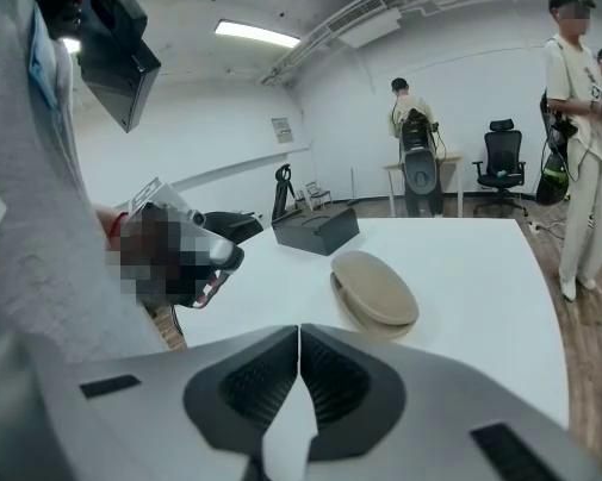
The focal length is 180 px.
Looking at this photo, what's the depth of the surface at (198, 83)?
A. 2.16 m
B. 1.14 m
C. 0.61 m
A.
For my depth test, please say which of the surface at (237, 198) and the surface at (206, 154) is the farther object.
A. the surface at (206, 154)
B. the surface at (237, 198)
B.
Can you tell how far the surface at (157, 174) is from the camera?
A. 3.04 m
B. 2.09 m
C. 1.43 m
B.
Compute the depth of the surface at (333, 99) in camera coordinates.
A. 2.95 m
B. 4.44 m
A.
Give me the range from the camera to the surface at (165, 151).
A. 4.19 m
B. 2.09 m
B.
I'd like the distance from the camera to the surface at (151, 150).
A. 1.97 m
B. 1.34 m
A.
Estimate the distance that separates the surface at (206, 154) and the surface at (151, 150).
A. 1.26 m
B. 0.84 m
C. 2.83 m
D. 1.89 m
B.
